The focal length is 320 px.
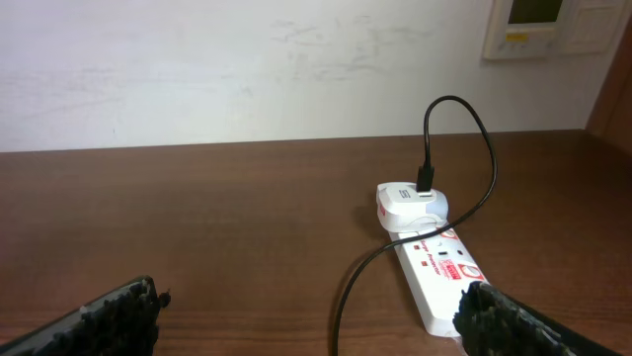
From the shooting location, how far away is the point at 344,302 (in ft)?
0.965

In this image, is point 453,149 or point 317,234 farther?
point 453,149

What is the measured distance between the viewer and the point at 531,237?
1.190 ft

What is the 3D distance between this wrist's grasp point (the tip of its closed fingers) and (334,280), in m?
0.234

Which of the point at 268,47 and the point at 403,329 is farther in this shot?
the point at 268,47

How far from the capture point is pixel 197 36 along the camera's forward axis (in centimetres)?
52.4

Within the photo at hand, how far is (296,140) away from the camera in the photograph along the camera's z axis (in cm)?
61.9

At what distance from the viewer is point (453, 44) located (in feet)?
1.794

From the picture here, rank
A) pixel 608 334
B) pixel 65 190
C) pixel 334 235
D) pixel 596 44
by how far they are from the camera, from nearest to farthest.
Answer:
pixel 608 334 → pixel 334 235 → pixel 65 190 → pixel 596 44

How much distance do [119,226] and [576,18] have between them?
75.8 cm

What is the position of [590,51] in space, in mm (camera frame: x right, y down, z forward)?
(482, -217, 553)

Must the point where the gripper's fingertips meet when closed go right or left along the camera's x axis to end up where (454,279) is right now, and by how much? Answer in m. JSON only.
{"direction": "right", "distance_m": 0.125}

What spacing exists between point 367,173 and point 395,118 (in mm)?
165

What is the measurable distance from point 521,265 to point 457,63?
0.375 meters

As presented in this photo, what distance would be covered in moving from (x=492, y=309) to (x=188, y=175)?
19.64 inches

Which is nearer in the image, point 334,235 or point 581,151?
point 334,235

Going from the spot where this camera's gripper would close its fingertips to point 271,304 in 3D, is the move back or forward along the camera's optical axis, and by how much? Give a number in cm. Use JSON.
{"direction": "forward", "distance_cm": 20.0}

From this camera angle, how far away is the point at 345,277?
0.321 meters

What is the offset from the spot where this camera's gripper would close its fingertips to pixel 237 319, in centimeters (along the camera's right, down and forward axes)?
(-6.6, 9.1, 18.6)

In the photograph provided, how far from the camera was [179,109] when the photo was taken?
580mm

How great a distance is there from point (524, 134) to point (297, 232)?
1.660ft

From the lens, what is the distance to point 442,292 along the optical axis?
0.892ft

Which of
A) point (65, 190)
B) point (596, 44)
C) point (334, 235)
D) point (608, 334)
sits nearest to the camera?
point (608, 334)

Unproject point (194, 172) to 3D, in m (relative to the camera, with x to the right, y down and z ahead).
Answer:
(-0.193, -0.007, 0.519)

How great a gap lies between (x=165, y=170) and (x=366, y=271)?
376 mm

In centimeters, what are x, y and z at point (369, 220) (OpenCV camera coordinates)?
(7.1, 5.4, 40.0)

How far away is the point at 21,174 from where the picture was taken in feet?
1.750
